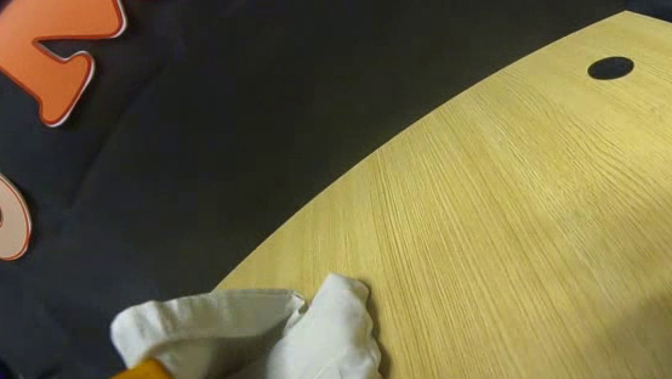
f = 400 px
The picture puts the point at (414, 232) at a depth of 38 cm.
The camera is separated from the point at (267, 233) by 63 cm.
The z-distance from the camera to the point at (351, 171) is 58 cm.
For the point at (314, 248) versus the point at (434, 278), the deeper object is the point at (314, 248).
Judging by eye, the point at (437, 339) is 27 cm from the camera.
